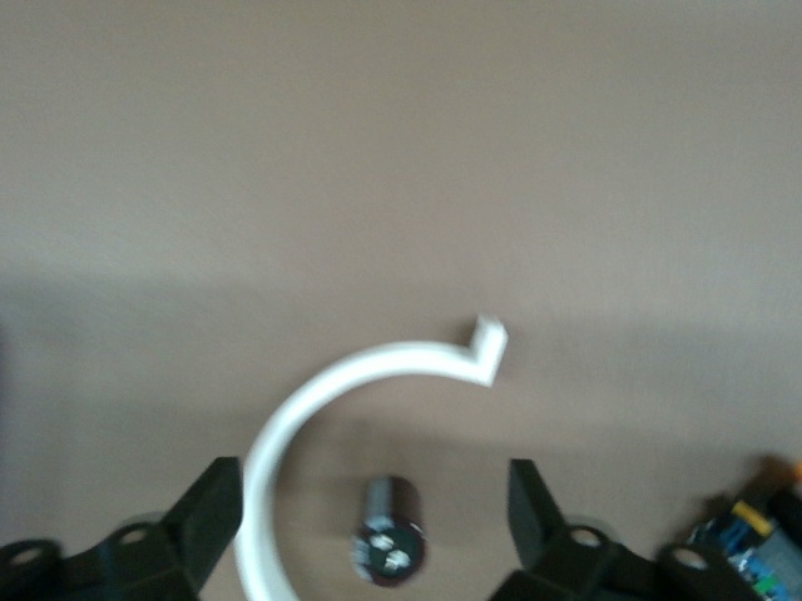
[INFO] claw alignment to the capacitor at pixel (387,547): right by 0.1 in and down by 1.3 in
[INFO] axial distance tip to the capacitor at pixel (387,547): 0.7 in
